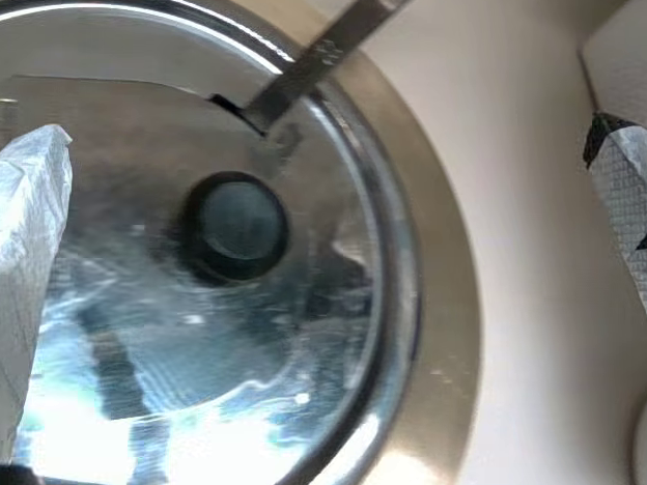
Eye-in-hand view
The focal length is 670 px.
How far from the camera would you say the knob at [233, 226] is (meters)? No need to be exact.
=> approximately 0.25 meters
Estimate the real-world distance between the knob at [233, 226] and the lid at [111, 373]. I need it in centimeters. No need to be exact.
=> approximately 7 centimeters
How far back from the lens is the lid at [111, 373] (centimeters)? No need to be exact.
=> approximately 23 centimeters
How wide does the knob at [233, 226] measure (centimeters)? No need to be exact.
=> approximately 4 centimeters
